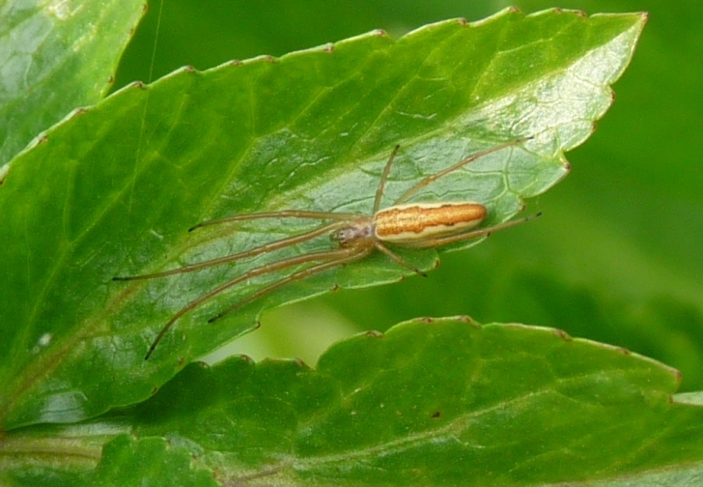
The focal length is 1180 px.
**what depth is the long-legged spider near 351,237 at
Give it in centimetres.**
7.7

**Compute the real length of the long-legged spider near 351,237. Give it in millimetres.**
27

